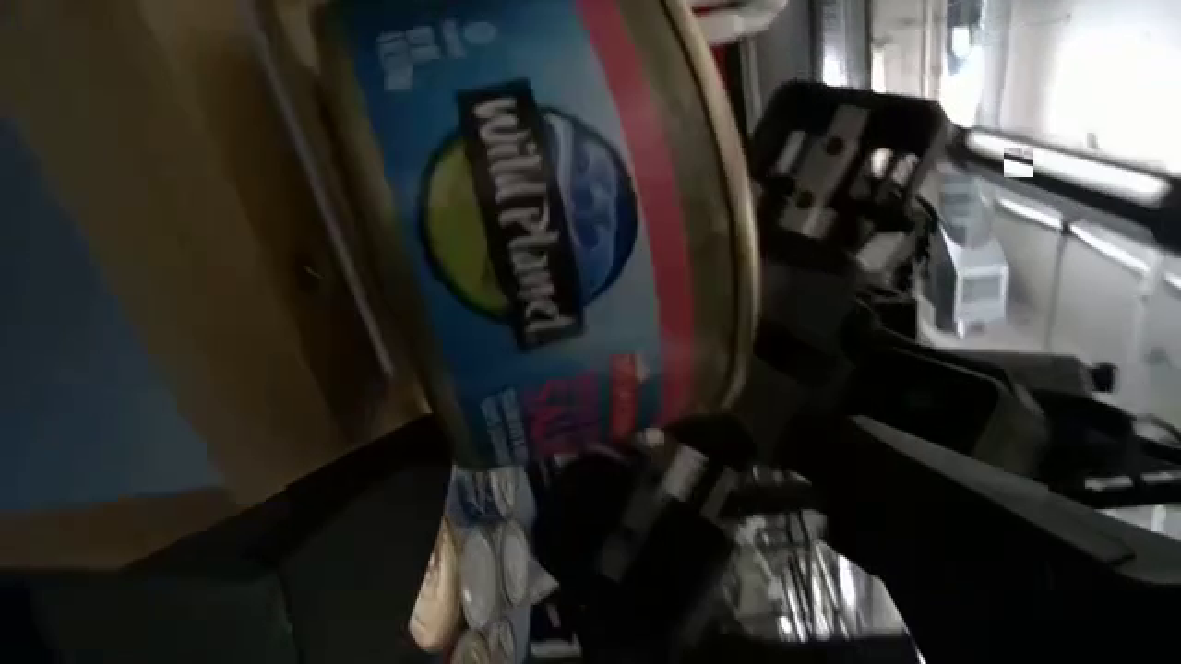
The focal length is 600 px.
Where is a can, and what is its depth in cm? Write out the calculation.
Pixel: (536, 128)
Opposite edges: (371, 249), (741, 145)
Size in pixels = √((741 - 371)² + (249 - 145)²) = 384 px
Physical size ≈ 5.0 cm
Distance from the camera = focal length × physical size / size in pixels = 600 × 5.0 / 384 = 7.8 cm
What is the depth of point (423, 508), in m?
0.09
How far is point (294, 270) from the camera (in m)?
0.09
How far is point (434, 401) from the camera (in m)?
0.09
